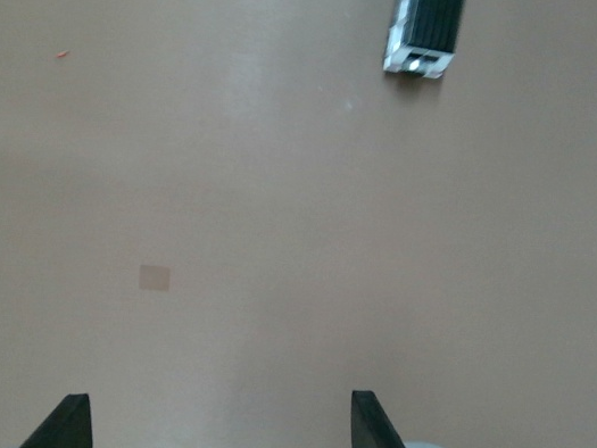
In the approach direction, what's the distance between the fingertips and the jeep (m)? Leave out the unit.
0.221
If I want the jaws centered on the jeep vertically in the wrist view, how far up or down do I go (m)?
up: 0.225
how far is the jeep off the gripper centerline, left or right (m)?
right: 0.159
